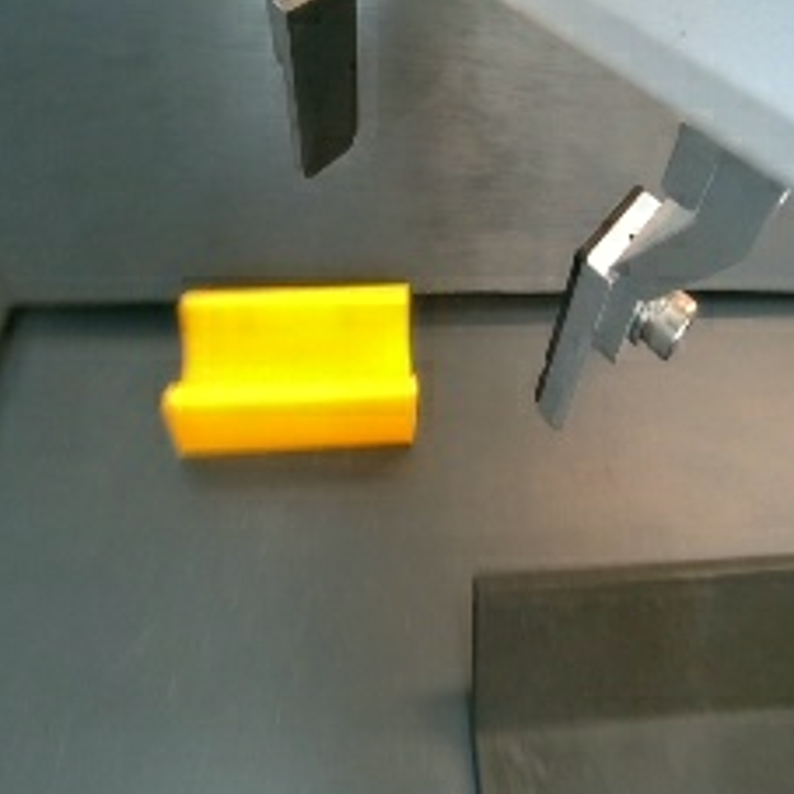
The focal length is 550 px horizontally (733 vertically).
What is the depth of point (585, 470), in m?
0.238
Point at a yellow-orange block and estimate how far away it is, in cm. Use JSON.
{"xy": [260, 369], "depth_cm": 24.0}
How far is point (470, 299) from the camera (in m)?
0.283
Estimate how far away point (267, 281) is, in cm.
26.4
